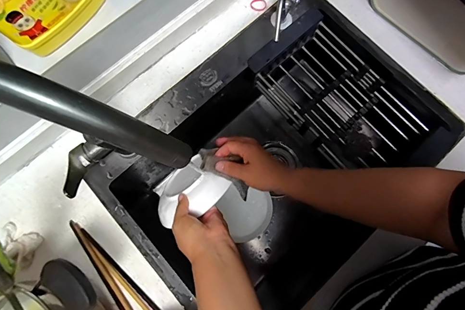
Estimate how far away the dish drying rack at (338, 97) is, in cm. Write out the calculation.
Edges: (280, 36), (405, 161)
True size ≈ 36.4 cm
Size in the image = √((405 − 280)² + (161 − 36)²) = 177 px
Focal length ≈ 310 px
Distance from the camera = focal length × true size ÷ size in the image = 310 × 36.4 ÷ 177 = 63.8 cm
